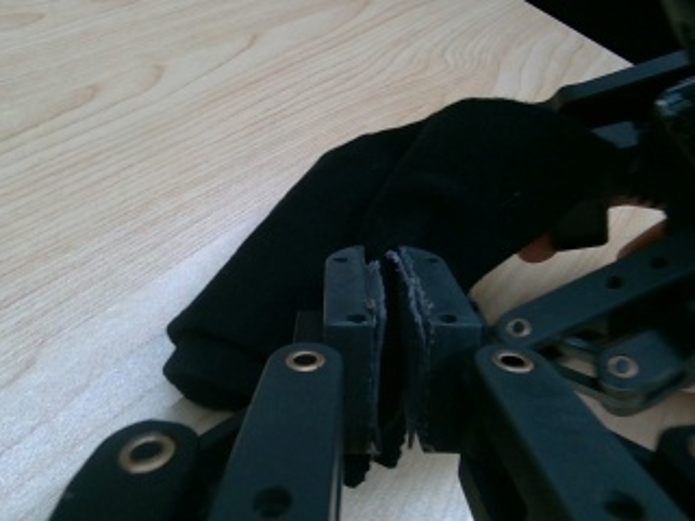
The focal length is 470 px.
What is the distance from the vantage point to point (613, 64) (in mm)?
385

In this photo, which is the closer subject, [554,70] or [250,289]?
[250,289]

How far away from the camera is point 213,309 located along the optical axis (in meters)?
0.112

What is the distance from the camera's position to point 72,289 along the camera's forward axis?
0.142 metres

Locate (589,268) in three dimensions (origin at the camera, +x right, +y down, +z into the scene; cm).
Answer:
(11.1, 0.3, 21.9)

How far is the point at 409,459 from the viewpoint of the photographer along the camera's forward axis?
5.58 inches

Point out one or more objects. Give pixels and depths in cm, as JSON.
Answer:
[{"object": "cloth", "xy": [461, 163], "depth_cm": 11.0}]

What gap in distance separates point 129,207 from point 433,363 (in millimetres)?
133

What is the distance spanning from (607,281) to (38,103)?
0.208 m

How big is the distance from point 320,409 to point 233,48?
0.234 meters

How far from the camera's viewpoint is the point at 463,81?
296 millimetres

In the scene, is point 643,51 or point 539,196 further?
point 643,51

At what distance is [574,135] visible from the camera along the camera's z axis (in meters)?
0.105

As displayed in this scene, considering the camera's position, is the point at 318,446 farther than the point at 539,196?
No

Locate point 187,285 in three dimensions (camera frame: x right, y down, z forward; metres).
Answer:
(-0.053, 0.008, 0.155)

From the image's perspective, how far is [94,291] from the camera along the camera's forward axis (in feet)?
0.473

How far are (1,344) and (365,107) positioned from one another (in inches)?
7.51

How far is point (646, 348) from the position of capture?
0.101 metres
